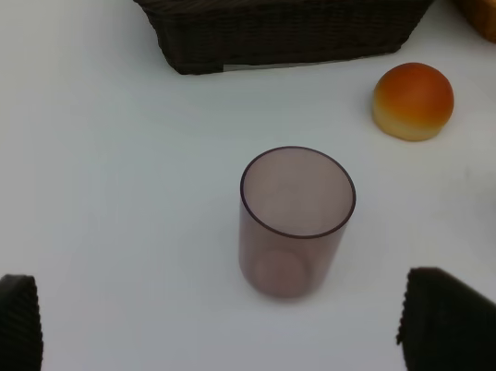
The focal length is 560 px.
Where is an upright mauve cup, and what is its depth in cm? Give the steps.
Pixel: (297, 219)
Edge pixels: (294, 298), (299, 147)
Size in the image = sqrt((299 - 294)^2 + (298 - 147)^2) = 151 px
Actual size: about 10.3 cm
Distance = focal length * actual size / size in the image = 560 * 10.3 / 151 = 38.2 cm
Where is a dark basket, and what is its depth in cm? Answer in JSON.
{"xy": [293, 30], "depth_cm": 50.1}
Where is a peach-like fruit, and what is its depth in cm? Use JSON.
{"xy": [413, 100], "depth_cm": 45.7}
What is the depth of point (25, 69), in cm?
54.3
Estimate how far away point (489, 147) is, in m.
0.480
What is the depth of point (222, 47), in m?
0.508
